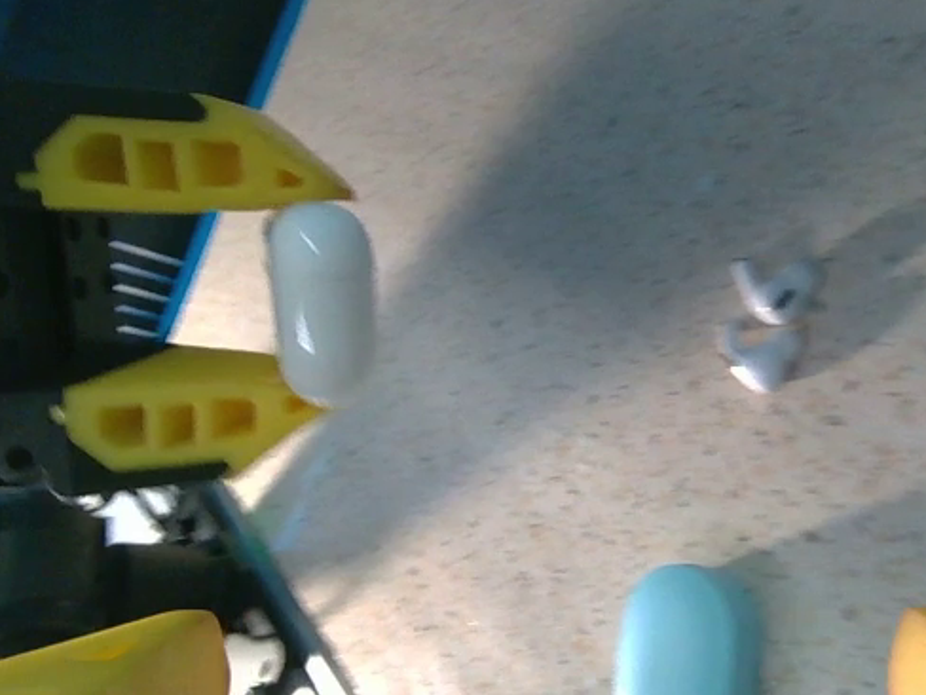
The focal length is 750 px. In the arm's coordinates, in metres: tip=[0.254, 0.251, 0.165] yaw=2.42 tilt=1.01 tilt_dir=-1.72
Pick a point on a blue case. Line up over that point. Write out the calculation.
Blue case: pixel (691, 663)
Spot straight below the gripper: (924, 637)
Gap right in the picture: about -0.059 m
Gap up in the picture: about -0.008 m
Picture right, in the arm's axes = (cos(yaw), sin(yaw)) = (cos(2.42), sin(2.42)) = (-0.751, 0.661)
Picture up, in the arm's axes = (-sin(yaw), cos(yaw)) = (-0.661, -0.751)
Move = gap right * picture right + gap up * picture up = -0.059 * (-0.751, 0.661) + (-0.008) * (-0.661, -0.751) = (0.050, -0.033) m
Goal = tip + move = (0.254, 0.251) + (0.050, -0.033) = (0.304, 0.218) m
Length of the move = sqrt(0.050^2 + (-0.033)^2) = 0.060 m
Lined up before the move (within 0.02 m)? 0.060 >= 0.02, so no
